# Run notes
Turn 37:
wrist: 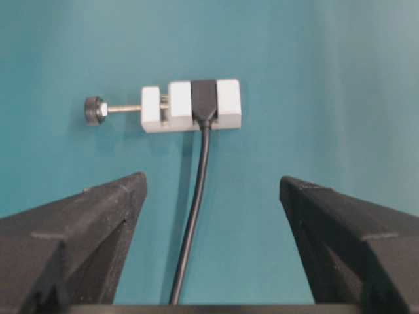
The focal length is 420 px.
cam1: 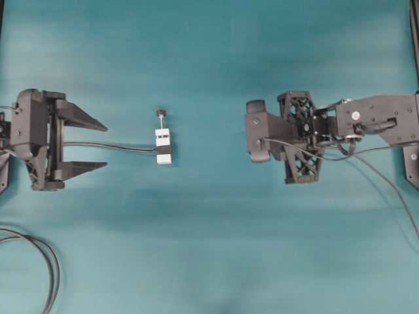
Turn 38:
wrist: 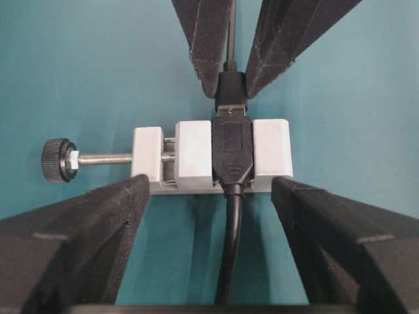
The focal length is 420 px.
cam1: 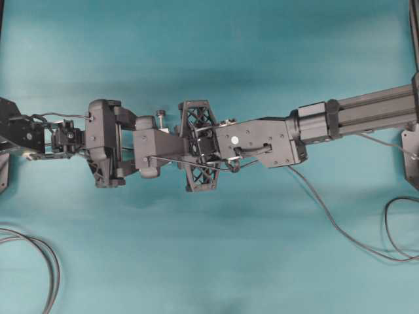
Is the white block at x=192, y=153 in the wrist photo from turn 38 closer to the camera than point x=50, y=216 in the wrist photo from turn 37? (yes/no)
no

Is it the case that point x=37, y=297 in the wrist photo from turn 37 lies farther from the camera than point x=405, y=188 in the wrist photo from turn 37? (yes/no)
no

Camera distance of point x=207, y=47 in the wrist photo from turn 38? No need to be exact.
about 143mm

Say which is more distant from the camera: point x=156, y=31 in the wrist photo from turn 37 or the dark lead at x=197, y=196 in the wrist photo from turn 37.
point x=156, y=31 in the wrist photo from turn 37

